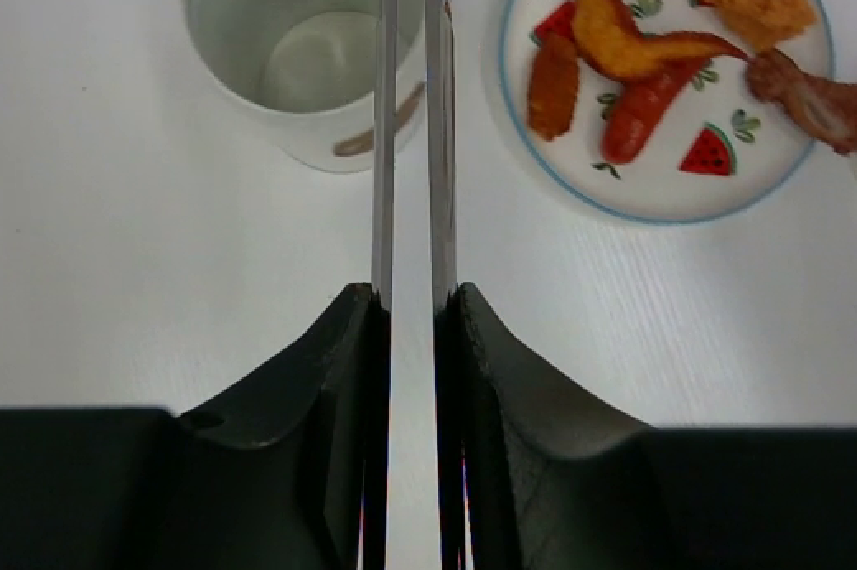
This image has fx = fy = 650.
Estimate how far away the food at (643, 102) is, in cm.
37.2
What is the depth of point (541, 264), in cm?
40.4
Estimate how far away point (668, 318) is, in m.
0.401
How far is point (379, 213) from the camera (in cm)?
40.3
